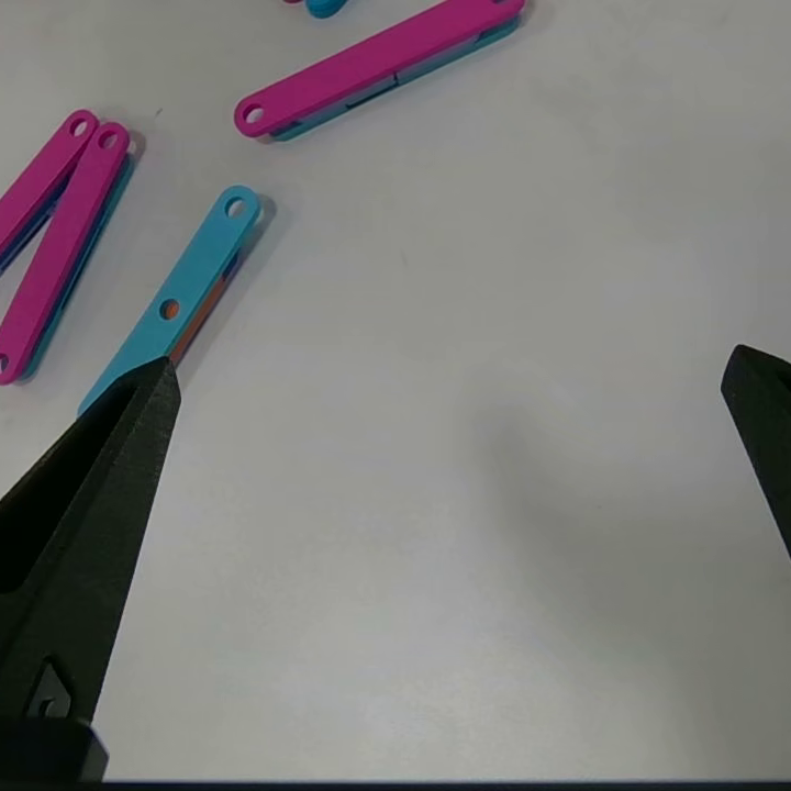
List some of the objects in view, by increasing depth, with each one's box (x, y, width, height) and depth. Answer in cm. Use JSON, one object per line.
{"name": "blue plastic strip", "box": [79, 186, 181, 228], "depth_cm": 29.1}
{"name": "pink plastic strip", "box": [234, 0, 291, 137], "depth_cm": 30.5}

